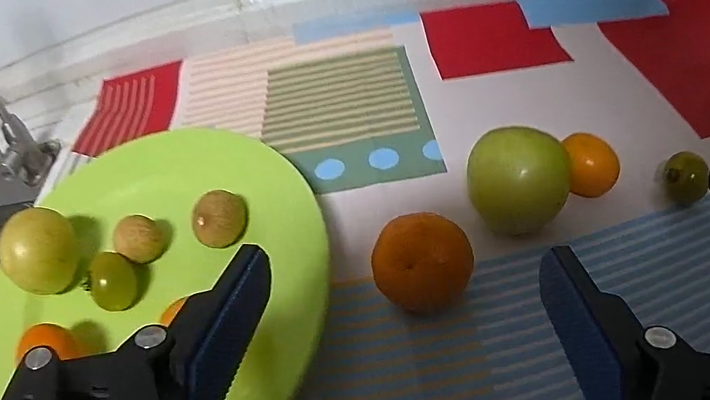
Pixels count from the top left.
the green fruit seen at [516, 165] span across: 46 mm
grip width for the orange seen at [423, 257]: 40 mm
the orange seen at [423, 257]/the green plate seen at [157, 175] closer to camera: the orange
